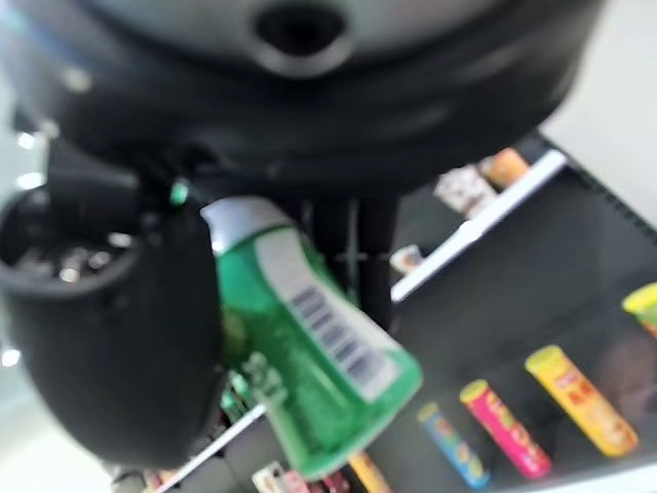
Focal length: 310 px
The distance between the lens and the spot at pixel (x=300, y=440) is 0.074 metres.
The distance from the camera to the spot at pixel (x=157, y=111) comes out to 0.049 metres.
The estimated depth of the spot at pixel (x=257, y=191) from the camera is 0.089 metres.
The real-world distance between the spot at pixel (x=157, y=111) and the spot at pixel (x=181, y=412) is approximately 0.059 metres.
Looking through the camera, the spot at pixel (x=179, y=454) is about 0.068 metres away.
